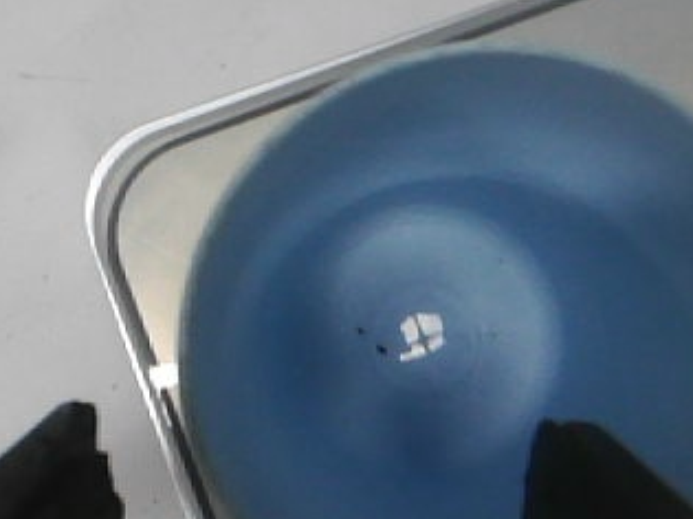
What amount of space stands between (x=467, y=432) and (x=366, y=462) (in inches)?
0.76

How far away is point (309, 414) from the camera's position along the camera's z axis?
7.33 inches

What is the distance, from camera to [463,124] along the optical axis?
0.477 ft

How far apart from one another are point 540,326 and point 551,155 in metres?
0.047

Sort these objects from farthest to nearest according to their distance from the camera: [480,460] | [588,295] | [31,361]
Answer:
[31,361] > [480,460] > [588,295]

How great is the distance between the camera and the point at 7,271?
243 mm

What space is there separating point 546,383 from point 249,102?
3.05 inches

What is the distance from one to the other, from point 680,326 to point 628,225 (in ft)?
0.051

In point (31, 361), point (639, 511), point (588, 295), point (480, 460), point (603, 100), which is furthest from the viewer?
point (31, 361)

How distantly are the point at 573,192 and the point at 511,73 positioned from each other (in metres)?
0.026

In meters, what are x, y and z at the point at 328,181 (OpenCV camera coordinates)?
(-0.002, -0.011, 0.148)

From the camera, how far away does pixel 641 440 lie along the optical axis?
0.507ft

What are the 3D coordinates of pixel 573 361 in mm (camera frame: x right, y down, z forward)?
(38, 17, 179)

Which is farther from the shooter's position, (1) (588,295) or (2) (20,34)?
(2) (20,34)

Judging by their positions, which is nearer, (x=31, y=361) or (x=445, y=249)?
(x=445, y=249)

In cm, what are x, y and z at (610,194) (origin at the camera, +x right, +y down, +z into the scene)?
(3.6, -0.9, 14.9)

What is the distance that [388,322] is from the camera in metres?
0.196

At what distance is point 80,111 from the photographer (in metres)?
0.246

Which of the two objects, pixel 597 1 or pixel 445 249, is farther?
pixel 597 1

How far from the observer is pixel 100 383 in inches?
9.54

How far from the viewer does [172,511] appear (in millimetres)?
241

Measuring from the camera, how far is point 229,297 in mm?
143
